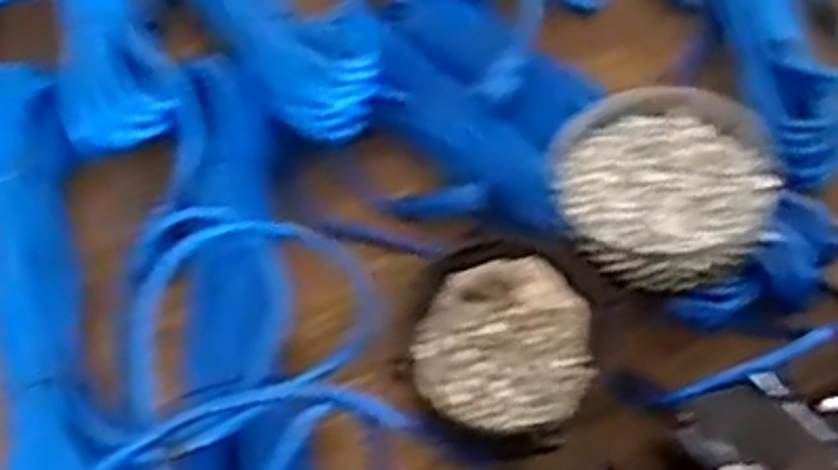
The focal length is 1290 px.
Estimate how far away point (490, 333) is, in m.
0.743
